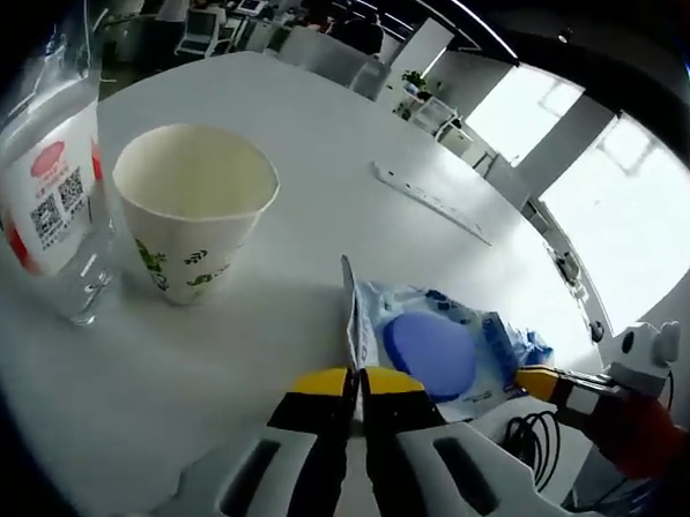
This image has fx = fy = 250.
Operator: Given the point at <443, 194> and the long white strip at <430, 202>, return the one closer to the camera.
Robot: Between the point at <443, 194> and the long white strip at <430, 202>, the one closer to the camera is the long white strip at <430, 202>.
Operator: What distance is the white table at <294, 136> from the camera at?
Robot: The distance between the lens and the white table at <294, 136> is 294 millimetres.
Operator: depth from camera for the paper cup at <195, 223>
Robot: Seen from the camera, the paper cup at <195, 223> lies at a depth of 69 millimetres.
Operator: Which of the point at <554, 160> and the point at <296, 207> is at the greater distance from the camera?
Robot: Between the point at <554, 160> and the point at <296, 207>, the more distant from the lens is the point at <554, 160>.
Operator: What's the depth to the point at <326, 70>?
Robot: Seen from the camera, the point at <326, 70> lies at a depth of 694 millimetres.
